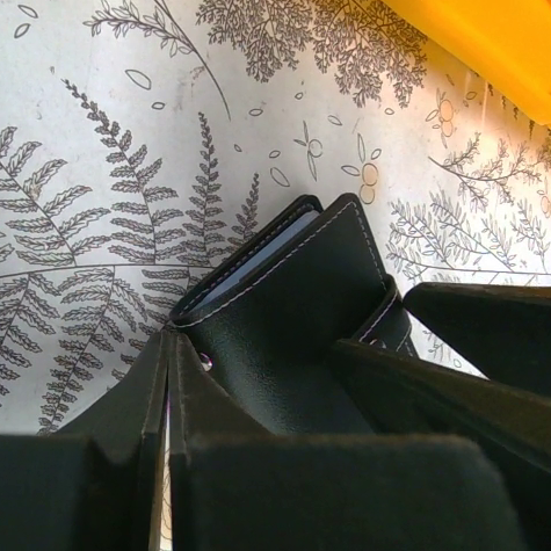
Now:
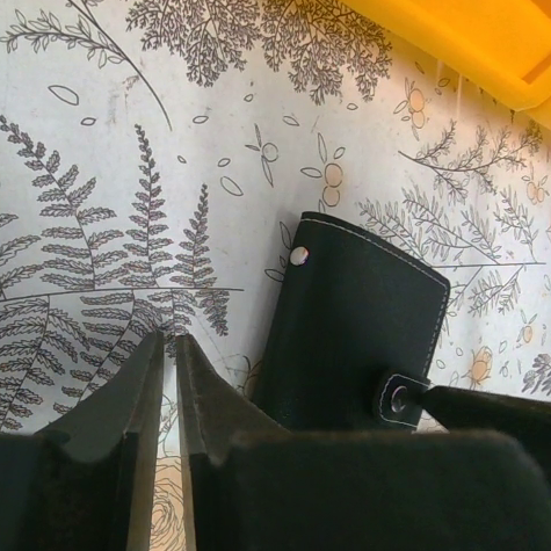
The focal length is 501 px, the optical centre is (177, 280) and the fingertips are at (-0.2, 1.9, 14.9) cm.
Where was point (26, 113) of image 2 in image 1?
[104, 93]
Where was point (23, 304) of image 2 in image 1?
[91, 272]
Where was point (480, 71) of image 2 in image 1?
[512, 83]
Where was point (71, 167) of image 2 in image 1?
[141, 147]
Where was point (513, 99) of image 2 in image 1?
[539, 112]
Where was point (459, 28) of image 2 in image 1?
[497, 41]
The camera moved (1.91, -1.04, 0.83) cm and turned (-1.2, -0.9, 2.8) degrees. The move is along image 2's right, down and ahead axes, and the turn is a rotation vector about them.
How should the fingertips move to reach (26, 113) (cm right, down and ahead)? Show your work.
Match in image 1: (104, 93)
Lens distortion: small
With the camera's turn undone = (104, 93) rotated by (1.2, 0.9, -2.8) degrees = (102, 85)
Parallax in x = 102 - 26 = 76 px
Pixels from centre = 102 - 177 = -75 px
Depth = (focal length * move right - pixels from centre * move ahead) / parallax = (501 * 1.91 - (-75) * 0.83) / 76 = (956.91 - (-62.25)) / 76 = 1019.16 / 76 = 13.4 cm
Right of the camera = (x - centre x) * depth / focal length = (26 - 177) * 13.4 / 501 = -4.0 cm
Down from the camera = (y - centre y) * depth / focal length = (113 - 280) * 13.4 / 501 = -4.5 cm
From the fingertips = (right, down, depth) - fingertips = (-4.0, -4.5, 13.4) - (-0.2, 1.9, 14.9) = (-3.8, -6.4, -1.5) cm
Between the fingers? no
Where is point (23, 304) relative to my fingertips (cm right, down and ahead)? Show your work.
Match in image 1: (91, 272)
Lens distortion: small
With the camera's turn undone = (91, 272) rotated by (1.2, 0.9, -2.8) degrees = (98, 266)
Parallax in x = 98 - 23 = 75 px
Pixels from centre = 98 - 177 = -79 px
Depth = (focal length * move right - pixels from centre * move ahead) / parallax = (501 * 1.91 - (-79) * 0.83) / 75 = (956.91 - (-65.57)) / 75 = 1022.48 / 75 = 13.6 cm
Right of the camera = (x - centre x) * depth / focal length = (23 - 177) * 13.6 / 501 = -4.2 cm
Down from the camera = (y - centre y) * depth / focal length = (304 - 280) * 13.6 / 501 = 0.7 cm
From the fingertips = (right, down, depth) - fingertips = (-4.2, 0.7, 13.6) - (-0.2, 1.9, 14.9) = (-4.0, -1.2, -1.3) cm
Between the fingers? maybe
